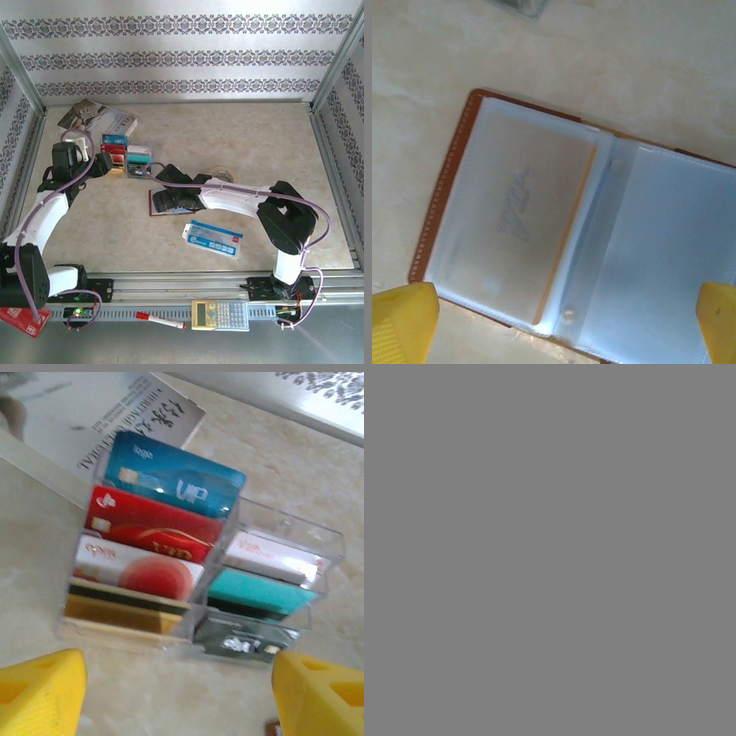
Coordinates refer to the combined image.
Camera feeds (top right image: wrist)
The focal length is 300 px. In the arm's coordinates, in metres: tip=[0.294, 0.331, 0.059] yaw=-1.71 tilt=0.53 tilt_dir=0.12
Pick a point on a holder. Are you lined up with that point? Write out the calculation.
Holder: pixel (688, 235)
Where the gripper would land: (580, 271)
Error right in the picture ≈ 0.045 m
Error up in the picture ≈ 0.015 m
Picture right, in the arm's axes = (cos(yaw), sin(yaw)) = (cos(-1.71), sin(-1.71)) = (-0.139, -0.990)
Picture up, in the arm's axes = (-sin(yaw), cos(yaw)) = (0.990, -0.139)
Move = error right · picture right + error up · picture up = 0.045 · (-0.139, -0.990) + 0.015 · (0.990, -0.139) = (0.009, -0.047) m
Goal = tip + move = (0.294, 0.331) + (0.009, -0.047) = (0.303, 0.284) m
Distance to move = √(0.009² + (-0.047)²) = 0.048 m
Lined up (within 0.02 m)? 0.048 ≥ 0.02, so no
